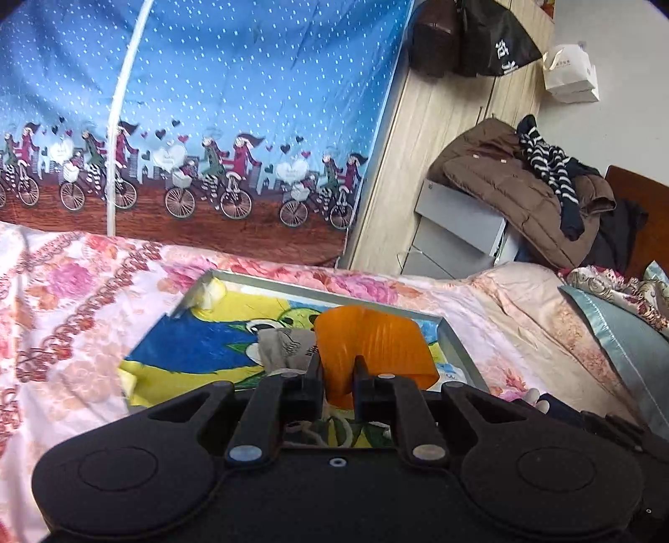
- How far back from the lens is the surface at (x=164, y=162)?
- The depth of the surface at (x=164, y=162) is 725mm.
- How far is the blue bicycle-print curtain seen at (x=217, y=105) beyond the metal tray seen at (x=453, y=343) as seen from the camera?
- The additional distance from the camera to the blue bicycle-print curtain seen at (x=217, y=105), beyond the metal tray seen at (x=453, y=343), is 297mm.
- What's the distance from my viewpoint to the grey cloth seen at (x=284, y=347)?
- From the viewpoint of this photo, the grey cloth seen at (x=284, y=347) is 297mm away.
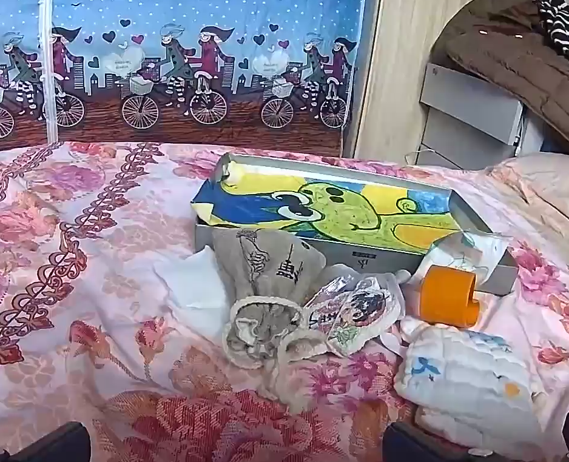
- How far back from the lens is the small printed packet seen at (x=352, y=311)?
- The depth of the small printed packet seen at (x=352, y=311) is 348mm.
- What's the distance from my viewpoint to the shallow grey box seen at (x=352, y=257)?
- From the viewpoint of this photo, the shallow grey box seen at (x=352, y=257) is 444mm away.
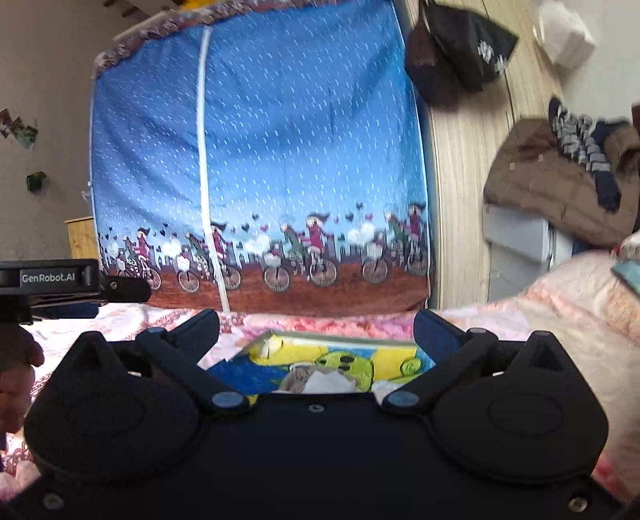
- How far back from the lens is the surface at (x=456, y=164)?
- The depth of the surface at (x=456, y=164) is 1042mm.
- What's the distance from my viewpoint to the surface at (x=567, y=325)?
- From the viewpoint of this photo, the surface at (x=567, y=325) is 421mm away.
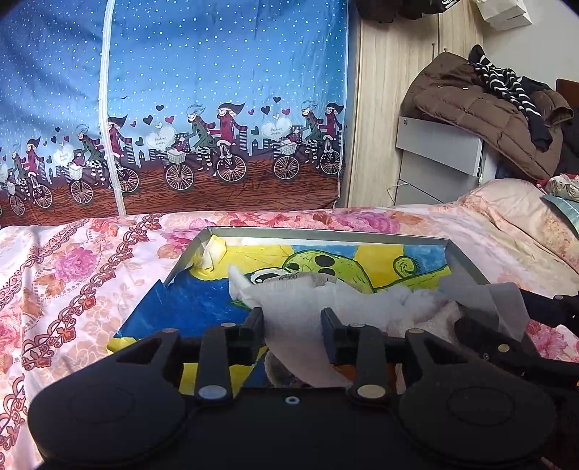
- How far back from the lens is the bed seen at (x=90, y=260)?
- The depth of the bed seen at (x=90, y=260) is 314mm.
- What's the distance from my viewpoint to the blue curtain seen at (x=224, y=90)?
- From the viewpoint of this photo, the blue curtain seen at (x=224, y=90) is 706mm away.
